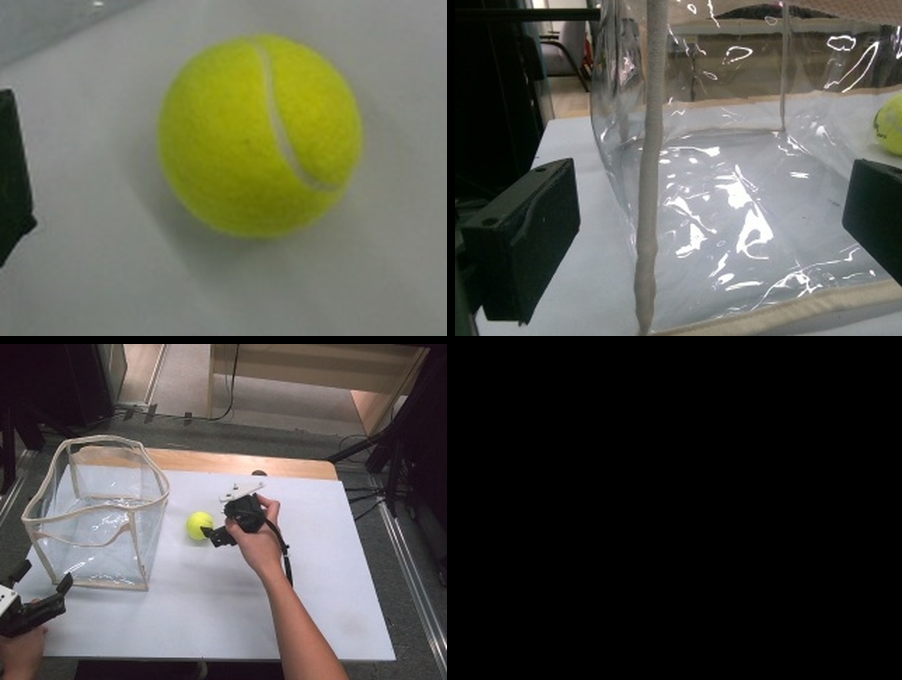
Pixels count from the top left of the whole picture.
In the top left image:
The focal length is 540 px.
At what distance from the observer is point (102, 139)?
0.217 m

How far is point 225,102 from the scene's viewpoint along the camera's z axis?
0.505 ft

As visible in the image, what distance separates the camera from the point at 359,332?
0.187 m

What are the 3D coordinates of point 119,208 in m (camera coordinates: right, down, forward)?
(-0.038, 0.015, 0.205)

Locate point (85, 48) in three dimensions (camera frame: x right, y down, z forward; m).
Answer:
(-0.060, -0.053, 0.234)

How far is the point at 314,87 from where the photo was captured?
155mm

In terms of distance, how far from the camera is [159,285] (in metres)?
0.194

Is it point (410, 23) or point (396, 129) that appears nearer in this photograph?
point (396, 129)

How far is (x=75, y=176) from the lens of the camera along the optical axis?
210 millimetres

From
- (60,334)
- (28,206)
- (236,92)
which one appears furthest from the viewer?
(60,334)

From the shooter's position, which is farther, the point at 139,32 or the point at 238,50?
the point at 139,32

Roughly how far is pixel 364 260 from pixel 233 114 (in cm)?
8.2

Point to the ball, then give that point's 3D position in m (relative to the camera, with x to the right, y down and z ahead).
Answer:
(260, 134), at (0.011, -0.010, 0.151)

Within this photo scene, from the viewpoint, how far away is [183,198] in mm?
172

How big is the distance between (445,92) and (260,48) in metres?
0.107

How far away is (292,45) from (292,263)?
0.079 metres

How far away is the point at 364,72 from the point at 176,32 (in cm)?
8.5

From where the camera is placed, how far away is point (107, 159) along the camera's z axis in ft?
0.700
